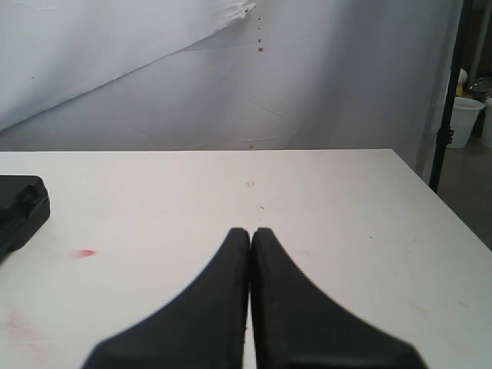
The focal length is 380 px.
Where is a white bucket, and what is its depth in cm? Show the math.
Location: (467, 108)
Endpoints: (460, 148), (469, 99)
Apparent span = √((469 − 460)² + (148 − 99)²) = 50 px
Actual span ≈ 36.3 cm
Depth = focal length × actual span ÷ apparent span = 380 × 36.3 ÷ 50 = 275.9 cm
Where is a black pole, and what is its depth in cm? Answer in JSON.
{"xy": [444, 134], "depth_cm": 95.4}
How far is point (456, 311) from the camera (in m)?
0.371
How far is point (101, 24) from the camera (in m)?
0.863
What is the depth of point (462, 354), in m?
0.328
